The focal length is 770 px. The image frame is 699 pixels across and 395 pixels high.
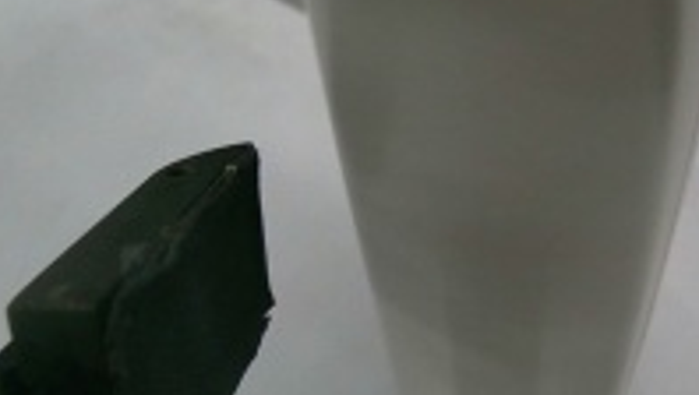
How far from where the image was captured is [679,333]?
203mm

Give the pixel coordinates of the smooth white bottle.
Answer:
(527, 104)

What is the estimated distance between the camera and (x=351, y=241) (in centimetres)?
23.9

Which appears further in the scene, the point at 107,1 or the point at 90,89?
the point at 107,1

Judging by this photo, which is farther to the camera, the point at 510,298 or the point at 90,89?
the point at 90,89

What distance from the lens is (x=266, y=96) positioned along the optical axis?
279mm

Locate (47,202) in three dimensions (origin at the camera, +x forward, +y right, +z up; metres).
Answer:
(0.268, -0.094, -0.001)

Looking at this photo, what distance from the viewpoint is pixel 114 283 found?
7.1 cm

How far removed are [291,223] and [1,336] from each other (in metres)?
0.085

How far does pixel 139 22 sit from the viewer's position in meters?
0.312

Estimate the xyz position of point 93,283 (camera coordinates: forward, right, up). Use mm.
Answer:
(71, -21, -7)

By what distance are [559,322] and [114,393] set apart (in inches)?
2.68

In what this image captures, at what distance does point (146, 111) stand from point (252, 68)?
39 mm

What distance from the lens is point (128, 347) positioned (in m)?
0.071

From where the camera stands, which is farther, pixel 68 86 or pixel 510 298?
pixel 68 86

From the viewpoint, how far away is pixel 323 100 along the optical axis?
0.274 m

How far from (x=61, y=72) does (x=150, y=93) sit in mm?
38

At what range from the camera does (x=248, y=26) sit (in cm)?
30.2
